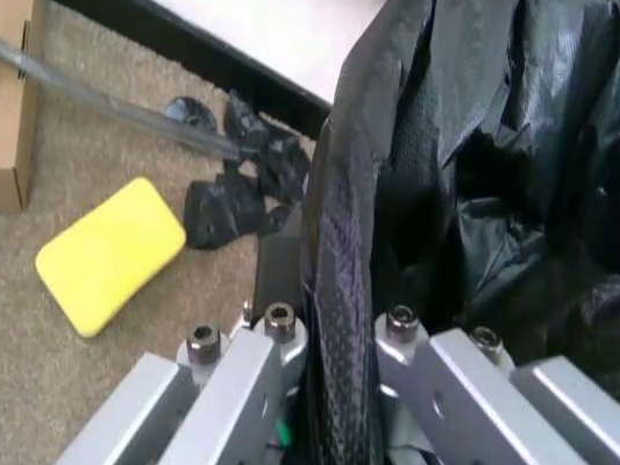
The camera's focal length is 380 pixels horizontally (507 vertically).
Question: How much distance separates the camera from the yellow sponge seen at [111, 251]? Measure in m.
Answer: About 0.318 metres

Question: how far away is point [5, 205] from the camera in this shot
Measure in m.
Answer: About 0.300 metres

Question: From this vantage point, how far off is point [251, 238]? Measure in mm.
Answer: About 430 millimetres

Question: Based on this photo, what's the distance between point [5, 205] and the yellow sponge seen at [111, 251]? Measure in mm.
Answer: About 91 millimetres

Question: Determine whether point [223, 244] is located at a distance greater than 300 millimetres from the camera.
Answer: Yes

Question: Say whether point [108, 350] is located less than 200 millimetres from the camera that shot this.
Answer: No

